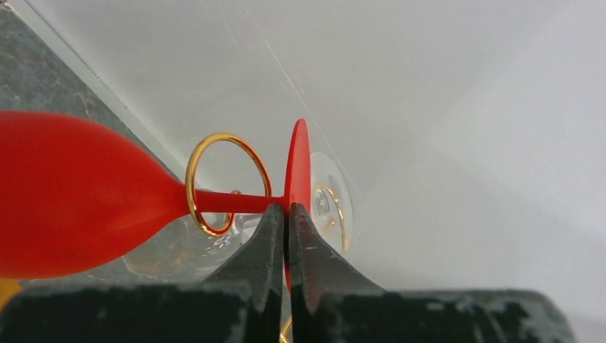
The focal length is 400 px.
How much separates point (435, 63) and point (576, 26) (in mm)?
129

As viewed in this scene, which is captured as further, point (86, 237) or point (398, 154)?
point (398, 154)

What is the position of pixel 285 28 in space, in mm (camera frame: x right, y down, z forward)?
(-19, -156, 427)

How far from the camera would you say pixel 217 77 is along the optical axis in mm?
491

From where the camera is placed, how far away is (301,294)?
0.237 feet

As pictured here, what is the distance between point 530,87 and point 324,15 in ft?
0.774

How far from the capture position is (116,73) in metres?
0.515

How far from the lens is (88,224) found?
151 mm

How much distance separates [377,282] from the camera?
793 millimetres

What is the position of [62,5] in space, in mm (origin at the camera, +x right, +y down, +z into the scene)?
(-285, -197, 453)

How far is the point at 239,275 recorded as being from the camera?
8.3cm

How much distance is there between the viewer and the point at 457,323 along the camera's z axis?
32 millimetres

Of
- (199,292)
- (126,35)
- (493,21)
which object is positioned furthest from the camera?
(126,35)

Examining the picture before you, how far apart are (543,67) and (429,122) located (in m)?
0.131

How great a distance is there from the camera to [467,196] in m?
0.568

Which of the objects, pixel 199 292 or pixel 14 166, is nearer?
pixel 199 292

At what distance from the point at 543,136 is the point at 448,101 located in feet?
0.408
